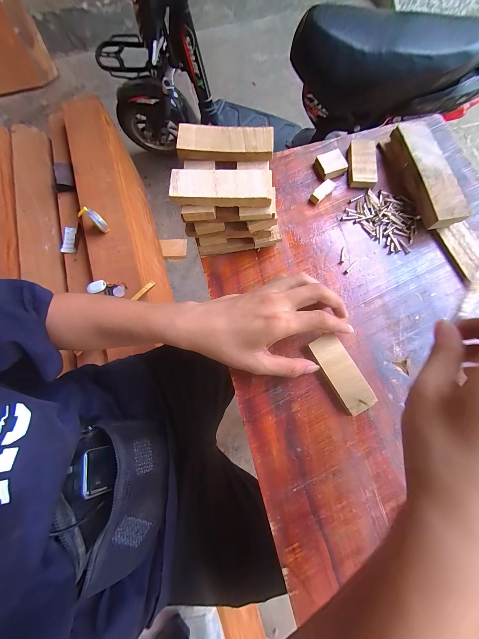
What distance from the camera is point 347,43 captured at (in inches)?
28.67

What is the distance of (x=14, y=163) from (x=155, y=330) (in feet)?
5.012

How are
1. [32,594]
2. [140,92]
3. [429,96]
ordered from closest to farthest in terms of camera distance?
[32,594] < [429,96] < [140,92]

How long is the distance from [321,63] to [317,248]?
3.159 feet

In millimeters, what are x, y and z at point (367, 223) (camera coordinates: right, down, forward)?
(166, -124, 297)

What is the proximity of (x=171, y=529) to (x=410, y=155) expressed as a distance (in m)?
0.641

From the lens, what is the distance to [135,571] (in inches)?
12.60

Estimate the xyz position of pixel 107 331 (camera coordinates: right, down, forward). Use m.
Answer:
(-0.153, 0.014, 0.267)

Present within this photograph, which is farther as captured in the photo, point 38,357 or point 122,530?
point 122,530

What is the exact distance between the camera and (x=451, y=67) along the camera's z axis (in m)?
0.655

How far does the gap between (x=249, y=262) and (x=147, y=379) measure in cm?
30.1

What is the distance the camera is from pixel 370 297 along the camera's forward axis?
10.86 inches

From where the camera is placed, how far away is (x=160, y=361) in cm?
45.5

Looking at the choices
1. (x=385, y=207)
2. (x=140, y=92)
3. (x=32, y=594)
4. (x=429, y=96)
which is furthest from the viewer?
(x=140, y=92)

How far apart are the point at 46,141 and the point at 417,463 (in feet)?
5.424

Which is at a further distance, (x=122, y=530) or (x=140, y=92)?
(x=140, y=92)

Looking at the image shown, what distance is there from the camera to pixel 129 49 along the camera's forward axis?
1.019 m

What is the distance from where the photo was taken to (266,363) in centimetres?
22.9

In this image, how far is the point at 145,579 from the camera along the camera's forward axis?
1.050ft

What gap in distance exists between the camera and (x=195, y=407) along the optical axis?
17.66 inches

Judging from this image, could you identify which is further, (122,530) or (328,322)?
(122,530)

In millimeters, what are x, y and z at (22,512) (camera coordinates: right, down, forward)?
(-212, 188, 224)

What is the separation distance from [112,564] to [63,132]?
1444 mm
